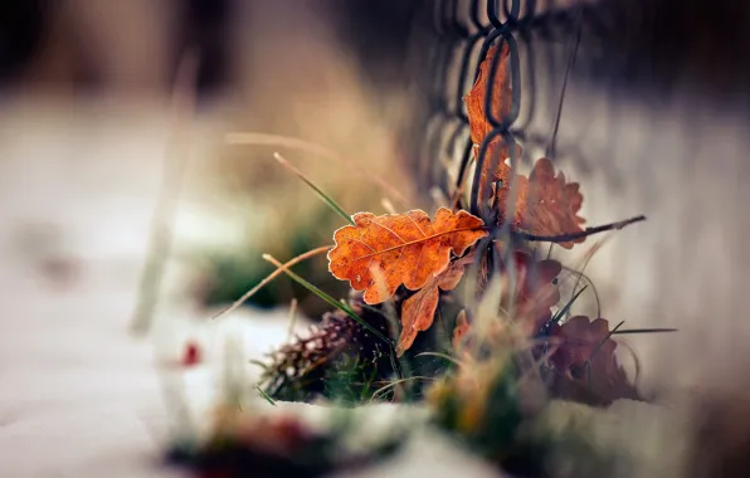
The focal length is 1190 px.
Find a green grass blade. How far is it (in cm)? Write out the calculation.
Pixel: (330, 301)
Edges: (263, 254), (393, 344)
Apparent size = sqrt((393 - 263)^2 + (344 - 254)^2) = 158 px
Actual size ≈ 8.5 cm
Depth = focal length * actual size / apparent size = 1190 * 8.5 / 158 = 64.0 cm
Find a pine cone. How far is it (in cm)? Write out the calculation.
Pixel: (334, 359)
Edges: (266, 390), (393, 333)
Apparent size = sqrt((393 - 266)^2 + (390 - 333)^2) = 139 px
Actual size ≈ 7.9 cm
Depth = focal length * actual size / apparent size = 1190 * 7.9 / 139 = 67.6 cm
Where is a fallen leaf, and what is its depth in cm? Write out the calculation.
Pixel: (497, 113)
Edges: (486, 196), (492, 47)
Apparent size = sqrt((492 - 486)^2 + (196 - 47)^2) = 149 px
Actual size ≈ 7.9 cm
Depth = focal length * actual size / apparent size = 1190 * 7.9 / 149 = 63.1 cm
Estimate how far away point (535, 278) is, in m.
0.59
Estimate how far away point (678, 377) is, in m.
0.57
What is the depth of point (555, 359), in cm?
60.8
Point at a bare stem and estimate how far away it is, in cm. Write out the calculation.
Pixel: (578, 234)
Edges: (498, 230), (644, 219)
Apparent size = sqrt((644 - 498)^2 + (230 - 219)^2) = 146 px
Actual size ≈ 7.4 cm
Depth = focal length * actual size / apparent size = 1190 * 7.4 / 146 = 60.3 cm
